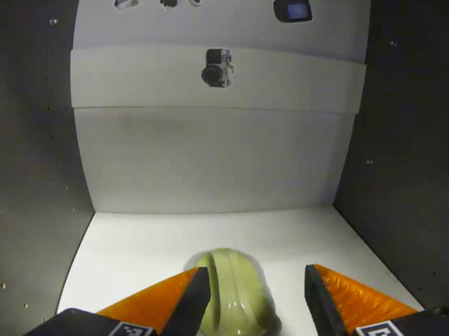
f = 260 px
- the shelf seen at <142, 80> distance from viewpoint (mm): 273
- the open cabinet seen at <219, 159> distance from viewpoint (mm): 340
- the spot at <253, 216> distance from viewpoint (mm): 381
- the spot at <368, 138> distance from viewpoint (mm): 298
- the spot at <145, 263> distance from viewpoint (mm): 277
